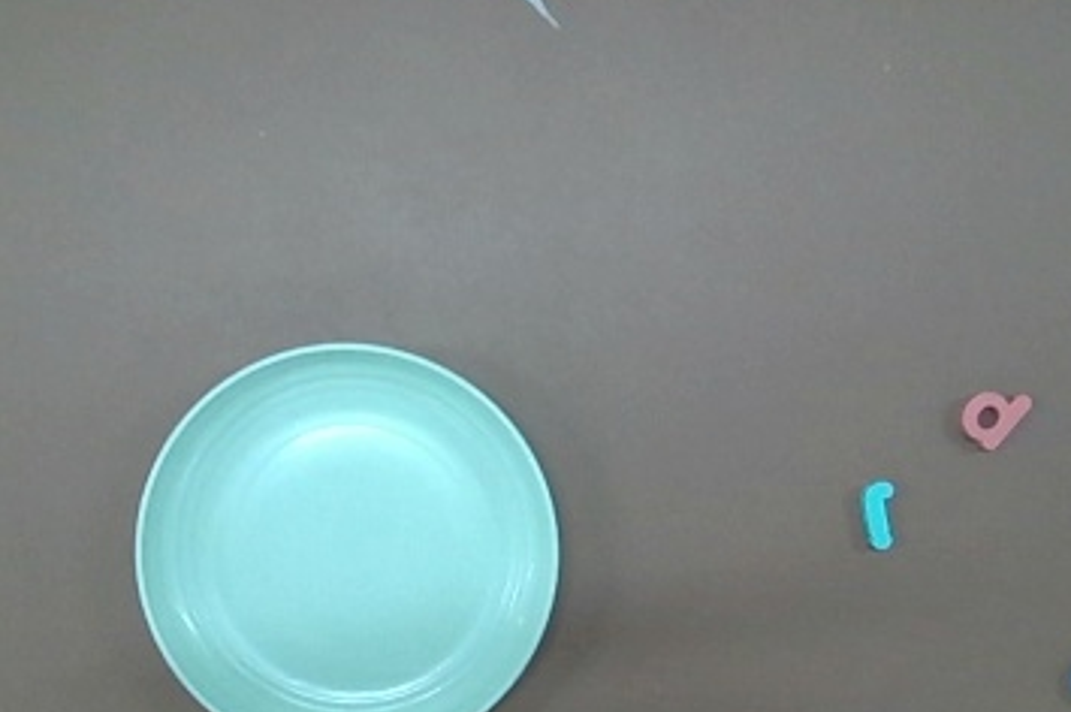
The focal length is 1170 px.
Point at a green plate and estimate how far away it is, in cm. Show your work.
Pixel: (345, 556)
Opposite edges: (134, 553), (559, 553)
Span in pixels = 559 - 134 = 425 px
Physical span: about 19.8 cm
Distance from the camera = focal length * physical span / span in pixels = 1170 * 19.8 / 425 = 54.5 cm
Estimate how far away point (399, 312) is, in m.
0.567
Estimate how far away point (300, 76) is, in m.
0.561
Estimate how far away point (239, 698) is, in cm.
55.4
